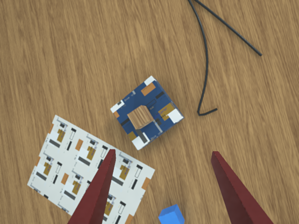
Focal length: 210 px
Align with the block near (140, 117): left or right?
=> Left.
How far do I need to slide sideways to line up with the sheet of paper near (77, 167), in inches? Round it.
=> Left by 8 inches.
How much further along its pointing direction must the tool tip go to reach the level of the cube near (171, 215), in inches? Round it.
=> About 6 inches.
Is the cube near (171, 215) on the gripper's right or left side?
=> Right.
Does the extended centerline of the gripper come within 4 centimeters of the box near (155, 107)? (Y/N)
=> N.
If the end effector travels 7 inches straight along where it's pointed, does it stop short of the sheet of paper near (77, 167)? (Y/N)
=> Y.
